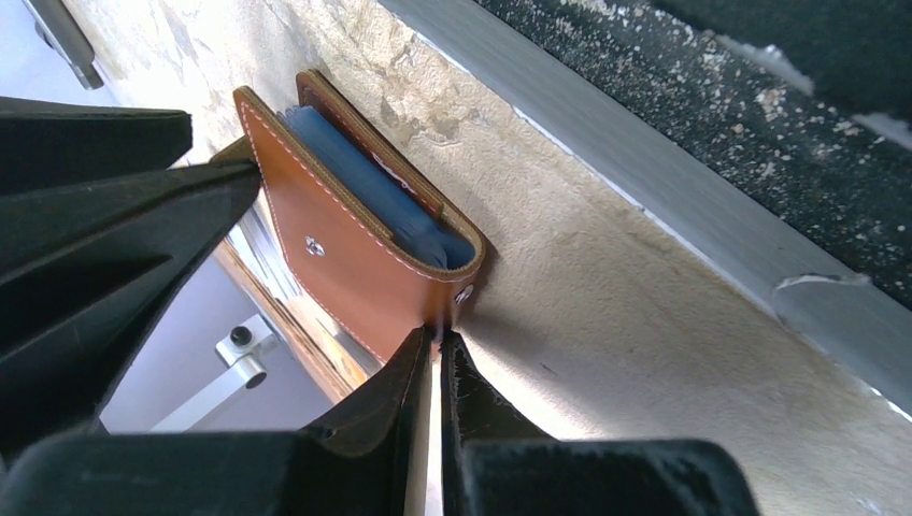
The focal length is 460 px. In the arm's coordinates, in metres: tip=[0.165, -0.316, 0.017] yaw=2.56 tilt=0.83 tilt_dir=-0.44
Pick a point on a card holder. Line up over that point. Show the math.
Card holder: pixel (384, 285)
Where the gripper would land: (458, 321)
Gap right in the image ≈ -0.012 m
Gap up in the image ≈ 0.026 m
Image right, in the arm's axes = (cos(yaw), sin(yaw)) = (cos(2.56), sin(2.56)) = (-0.836, 0.549)
Image up, in the arm's axes = (-sin(yaw), cos(yaw)) = (-0.549, -0.836)
Move = gap right * image right + gap up * image up = -0.012 * (-0.836, 0.549) + 0.026 * (-0.549, -0.836) = (-0.004, -0.028) m
Target = tip + move = (0.165, -0.316) + (-0.004, -0.028) = (0.161, -0.344) m
Distance to move = sqrt((-0.004)^2 + (-0.028)^2) = 0.028 m
Lined up to begin with (within 0.02 m)? 0.028 >= 0.02, so no
